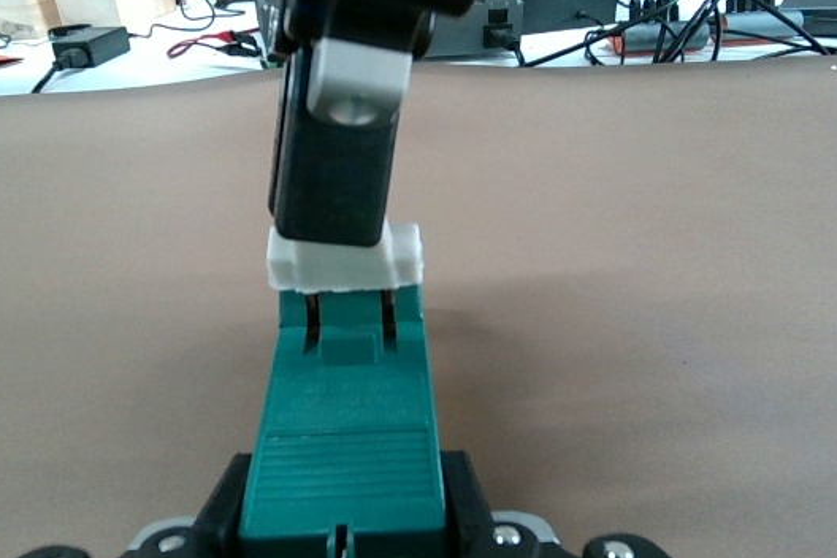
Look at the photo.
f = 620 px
The straight-line distance between the gripper tips and the block seen at (347, 405) is 3.2 centimeters.
